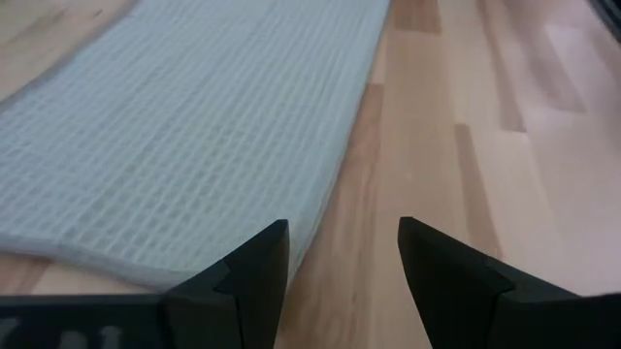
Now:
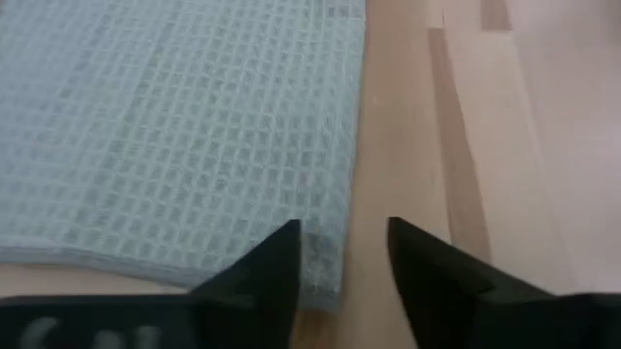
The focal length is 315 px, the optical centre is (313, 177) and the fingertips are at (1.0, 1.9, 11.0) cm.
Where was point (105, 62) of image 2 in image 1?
[141, 105]
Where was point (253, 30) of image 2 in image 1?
[268, 95]
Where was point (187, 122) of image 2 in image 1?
[196, 156]
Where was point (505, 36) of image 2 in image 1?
[521, 137]
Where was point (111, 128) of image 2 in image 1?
[130, 154]
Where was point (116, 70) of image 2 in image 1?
[149, 112]
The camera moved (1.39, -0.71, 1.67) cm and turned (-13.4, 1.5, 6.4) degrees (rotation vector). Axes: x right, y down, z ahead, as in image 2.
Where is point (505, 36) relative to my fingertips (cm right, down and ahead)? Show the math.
Match in image 1: (521, 137)
Lens distortion: small
Without the rotation = (521, 137) rotated by (13.4, -1.5, -6.4) degrees = (513, 35)
Parallax in x = 513 − 505 = 8 px, too small to triangulate
Depth ≈ 16.1 cm
Right of the camera = (x − centre x) × depth / focal length = (505 − 313) × 16.1 / 315 = 9.8 cm
Down from the camera = (y − centre y) × depth / focal length = (36 − 177) × 16.1 / 315 = -7.2 cm
From the fingertips = (right, down, depth) − fingertips = (9.8, -7.2, 16.1) − (1.0, 1.9, 11.0) = (8.8, -9.1, 5.1) cm
Is that point where the fingertips would close? no
